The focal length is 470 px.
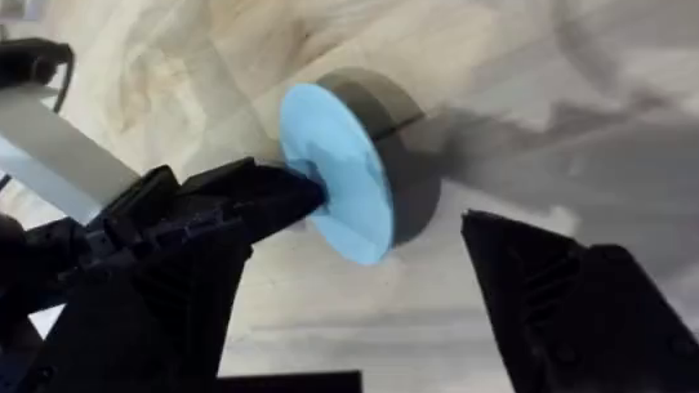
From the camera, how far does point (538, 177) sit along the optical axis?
22.3 centimetres

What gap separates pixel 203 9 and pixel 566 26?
0.841 ft

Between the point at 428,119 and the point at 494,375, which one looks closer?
the point at 428,119

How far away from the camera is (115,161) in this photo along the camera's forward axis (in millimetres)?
319

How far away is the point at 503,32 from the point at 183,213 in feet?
0.66

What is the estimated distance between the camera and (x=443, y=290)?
28.3cm

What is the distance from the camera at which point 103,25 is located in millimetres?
444

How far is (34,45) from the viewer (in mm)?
326

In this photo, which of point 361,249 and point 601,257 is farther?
point 361,249

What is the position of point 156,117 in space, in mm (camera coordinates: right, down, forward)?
(-179, -73, 437)

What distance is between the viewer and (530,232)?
159mm

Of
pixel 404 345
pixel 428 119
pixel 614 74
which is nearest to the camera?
pixel 614 74

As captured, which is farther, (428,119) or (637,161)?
(428,119)

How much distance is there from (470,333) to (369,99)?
0.15 m

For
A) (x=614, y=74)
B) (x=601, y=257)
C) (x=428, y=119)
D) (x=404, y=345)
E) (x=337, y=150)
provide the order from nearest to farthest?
(x=601, y=257)
(x=614, y=74)
(x=428, y=119)
(x=337, y=150)
(x=404, y=345)

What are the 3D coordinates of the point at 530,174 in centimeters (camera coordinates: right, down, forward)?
(8.7, -1.1, 22.6)

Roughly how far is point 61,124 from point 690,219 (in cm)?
35.1

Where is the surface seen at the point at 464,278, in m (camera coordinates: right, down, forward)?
(0.066, 0.047, 0.270)

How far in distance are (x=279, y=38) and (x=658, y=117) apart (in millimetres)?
218

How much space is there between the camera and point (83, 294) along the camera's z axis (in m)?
0.14

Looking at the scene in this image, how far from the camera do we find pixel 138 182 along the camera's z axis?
0.31m

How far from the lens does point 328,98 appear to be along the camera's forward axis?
0.26 m

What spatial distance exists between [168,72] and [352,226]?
0.23 m
